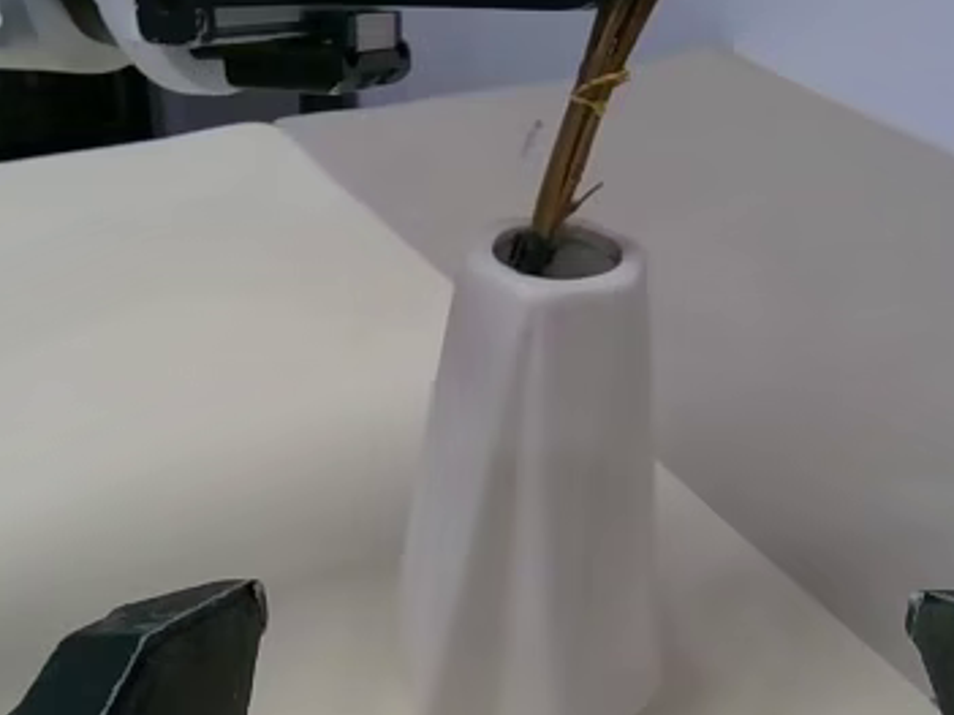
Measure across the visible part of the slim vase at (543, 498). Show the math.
True size: about 6.3 cm
Edges: (414, 498), (653, 498)
Apparent size = 653 - 414 = 239 px
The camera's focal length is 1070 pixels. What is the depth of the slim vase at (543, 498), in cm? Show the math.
Distance = focal length * true size / apparent size = 1070 * 6.3 / 239 = 28.2 cm
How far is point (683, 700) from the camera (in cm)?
34.9
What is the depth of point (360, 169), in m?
0.68
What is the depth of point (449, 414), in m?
0.26
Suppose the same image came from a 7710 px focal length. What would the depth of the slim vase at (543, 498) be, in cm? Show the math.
Distance = focal length * true size / apparent size = 7710 * 6.3 / 239 = 203.2 cm
